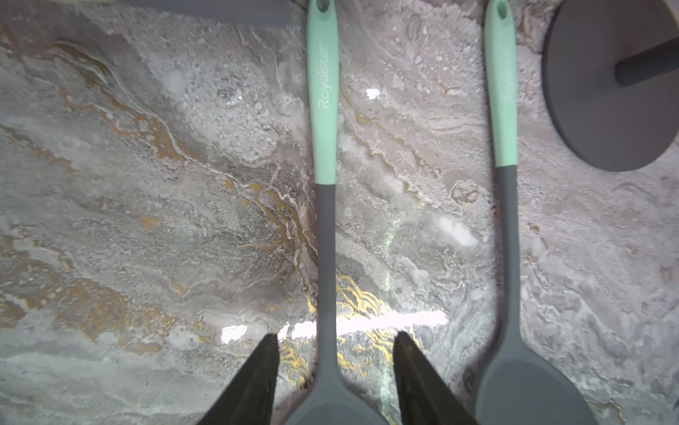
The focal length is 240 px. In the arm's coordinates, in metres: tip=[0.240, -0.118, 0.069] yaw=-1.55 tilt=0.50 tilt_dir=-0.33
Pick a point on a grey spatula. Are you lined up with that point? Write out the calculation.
Grey spatula: at (524, 393)
Spot straight below the gripper: (321, 296)
Gap right in the picture ≈ 0.143 m
Gap up in the picture ≈ -0.071 m
Picture right, in the arm's axes = (cos(yaw), sin(yaw)) = (cos(-1.55), sin(-1.55)) = (0.021, -1.000)
Picture up, in the arm's axes = (-sin(yaw), cos(yaw)) = (1.000, 0.021)
Move = gap right * picture right + gap up * picture up = 0.143 * (0.021, -1.000) + (-0.071) * (1.000, 0.021) = (-0.068, -0.144) m
Goal = tip + move = (0.240, -0.118) + (-0.068, -0.144) = (0.172, -0.262) m
Distance to move = sqrt((-0.068)^2 + (-0.144)^2) = 0.159 m
Lined up (within 0.02 m)? 0.159 >= 0.02, so no
